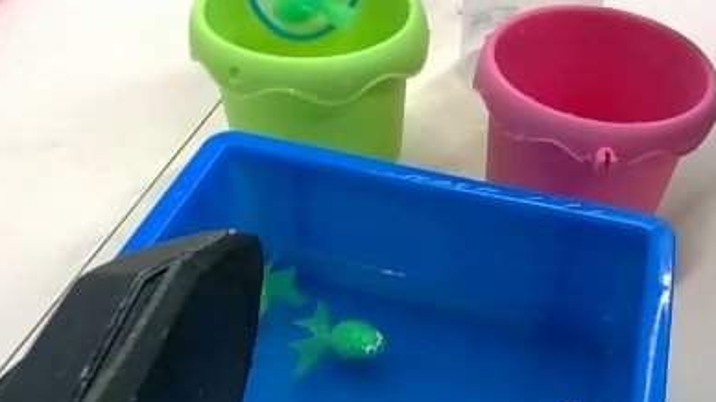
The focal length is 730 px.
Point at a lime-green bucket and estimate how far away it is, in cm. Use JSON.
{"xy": [331, 91], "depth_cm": 32.0}
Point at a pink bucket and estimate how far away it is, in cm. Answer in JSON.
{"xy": [598, 93], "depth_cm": 39.6}
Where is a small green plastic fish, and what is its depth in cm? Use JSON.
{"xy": [351, 340], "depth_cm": 30.0}
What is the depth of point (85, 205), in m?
0.376
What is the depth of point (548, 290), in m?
0.301
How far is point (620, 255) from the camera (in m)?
0.285
